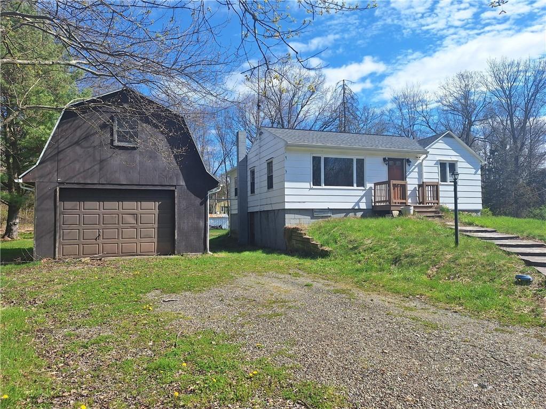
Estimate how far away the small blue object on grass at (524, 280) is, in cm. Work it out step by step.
Edges: (515, 279), (532, 279)
Actual span ≈ 29.1 cm
Span in the image = 532 - 515 = 17 px
Focal length ≈ 360 px
Distance from the camera = focal length * actual span / span in the image = 360 * 29.1 / 17 = 616.2 cm
